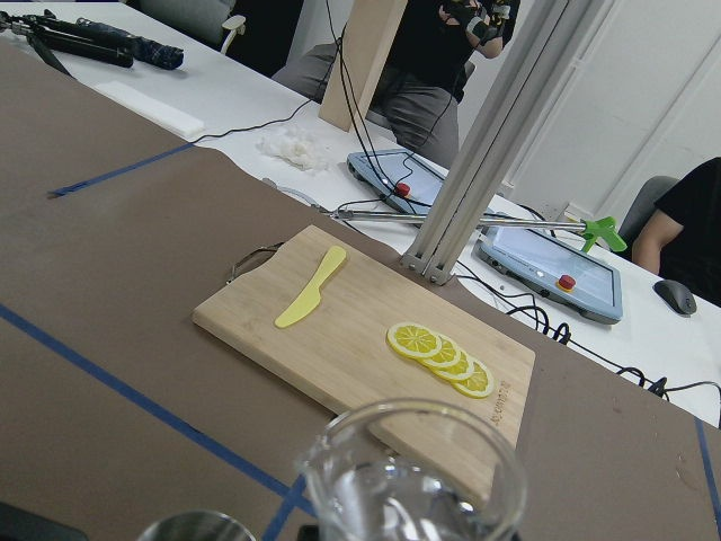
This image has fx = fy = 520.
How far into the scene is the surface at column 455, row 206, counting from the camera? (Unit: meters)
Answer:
Roughly 0.643 meters from the viewpoint.
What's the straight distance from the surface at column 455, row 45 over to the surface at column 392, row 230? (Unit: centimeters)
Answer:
They're about 83.9 centimeters apart.
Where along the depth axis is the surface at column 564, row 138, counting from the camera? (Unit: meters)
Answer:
That's 2.371 meters.
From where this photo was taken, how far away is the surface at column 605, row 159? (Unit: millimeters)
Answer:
2349 millimeters from the camera.
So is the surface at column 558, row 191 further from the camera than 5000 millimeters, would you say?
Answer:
No
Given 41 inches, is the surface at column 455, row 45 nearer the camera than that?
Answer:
No
